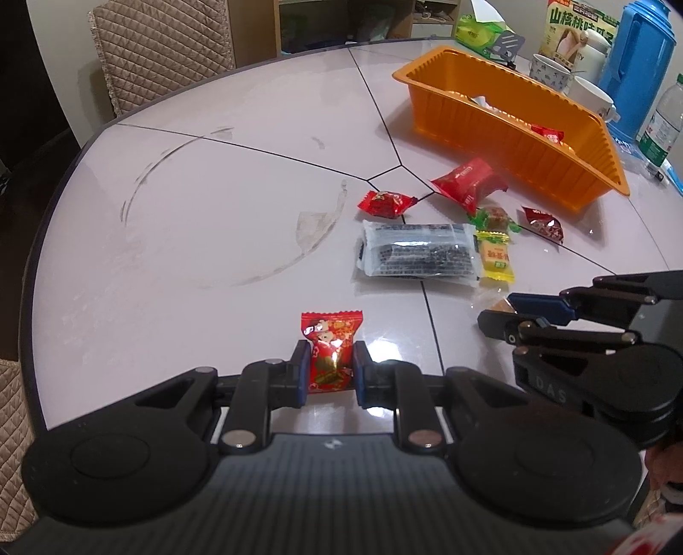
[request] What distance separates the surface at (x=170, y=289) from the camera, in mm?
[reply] 214 mm.
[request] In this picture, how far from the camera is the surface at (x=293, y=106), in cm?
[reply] 36 cm.
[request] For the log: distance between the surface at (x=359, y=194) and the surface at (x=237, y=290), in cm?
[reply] 13 cm.
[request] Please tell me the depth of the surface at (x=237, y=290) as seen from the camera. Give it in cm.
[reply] 22 cm.
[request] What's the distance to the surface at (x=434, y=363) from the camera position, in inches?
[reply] 7 in.
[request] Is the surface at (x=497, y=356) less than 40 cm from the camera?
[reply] Yep.
